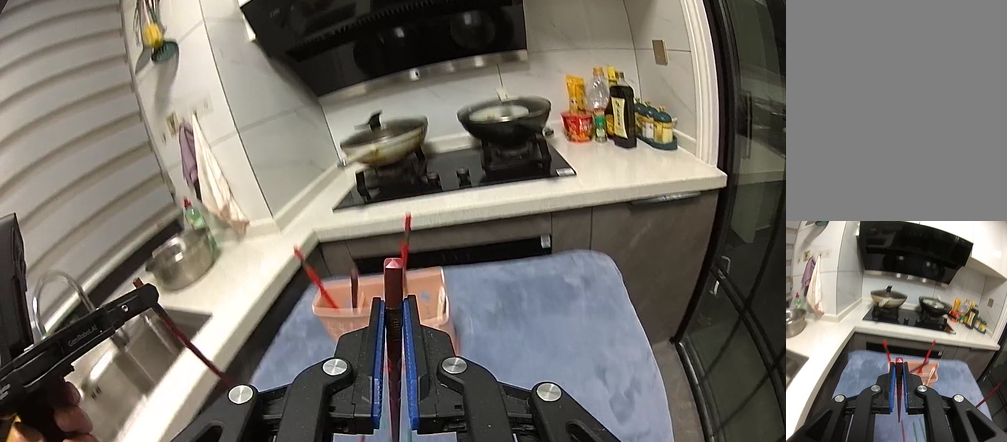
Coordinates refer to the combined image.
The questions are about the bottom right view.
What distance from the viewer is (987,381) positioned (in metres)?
0.99

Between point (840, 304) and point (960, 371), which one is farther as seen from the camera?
point (840, 304)

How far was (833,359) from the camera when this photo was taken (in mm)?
472

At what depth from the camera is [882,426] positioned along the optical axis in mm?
299

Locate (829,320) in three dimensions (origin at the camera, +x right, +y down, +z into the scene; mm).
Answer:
(-475, -82, 742)

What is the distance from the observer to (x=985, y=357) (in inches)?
35.24

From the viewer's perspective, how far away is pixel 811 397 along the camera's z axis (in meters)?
0.29

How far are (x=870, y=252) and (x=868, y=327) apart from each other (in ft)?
2.25

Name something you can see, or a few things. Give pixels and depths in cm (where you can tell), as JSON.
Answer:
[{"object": "blue towel", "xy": [864, 371], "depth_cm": 50.8}, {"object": "pink utensil holder", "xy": [927, 373]}, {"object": "steel pot", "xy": [790, 323]}, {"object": "dark red chopstick", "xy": [899, 383], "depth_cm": 11.5}, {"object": "white L-shaped counter", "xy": [826, 340], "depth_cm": 56.0}]

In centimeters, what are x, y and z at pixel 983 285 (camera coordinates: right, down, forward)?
(108.1, -59.1, 110.9)

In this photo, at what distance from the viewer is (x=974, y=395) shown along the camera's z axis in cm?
42.9

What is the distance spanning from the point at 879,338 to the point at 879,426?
583 millimetres

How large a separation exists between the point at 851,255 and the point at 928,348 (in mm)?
921

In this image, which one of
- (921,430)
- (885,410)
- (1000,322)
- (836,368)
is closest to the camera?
(885,410)

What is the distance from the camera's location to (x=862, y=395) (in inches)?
2.65

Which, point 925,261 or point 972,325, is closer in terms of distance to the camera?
point 925,261

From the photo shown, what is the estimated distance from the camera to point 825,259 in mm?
559

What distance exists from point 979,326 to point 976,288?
0.48 m
